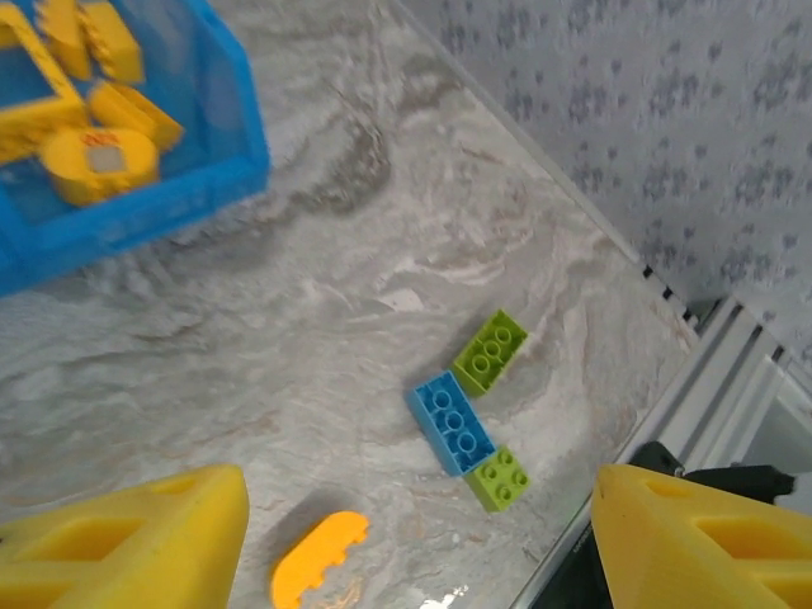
**Question:** From the camera's view, which side of the blue rectangular brick seen at (x=453, y=423) faces away from the small orange arched plastic brick seen at (x=319, y=577), left or right, so a sideways reach there won't hit the small orange arched plastic brick seen at (x=319, y=577)?
**Answer:** right

**Question:** If you edit the photo so the small orange arched plastic brick seen at (x=319, y=577) and the blue rectangular brick seen at (x=453, y=423) trade places, would the blue rectangular brick seen at (x=453, y=423) then be on the right or left of the small orange arched plastic brick seen at (x=319, y=577)?
**Answer:** left

